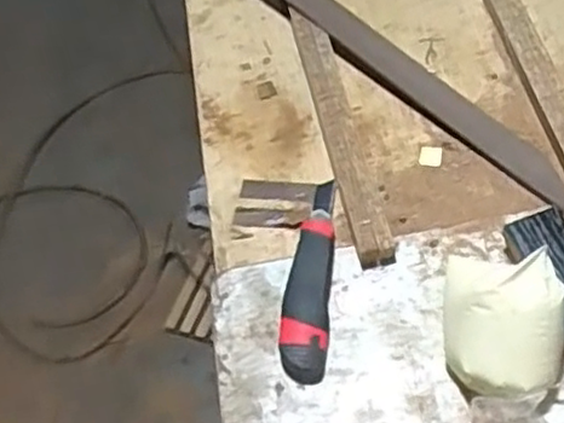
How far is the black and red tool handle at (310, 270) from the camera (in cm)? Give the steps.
Endpoints: (317, 186), (305, 385)
Real span ≈ 17.3 cm
Apparent span = √((317 - 305)² + (385 - 186)²) = 199 px
Focal length ≈ 780 px
Distance from the camera = focal length · real span / apparent span = 780 · 17.3 / 199 = 67.8 cm
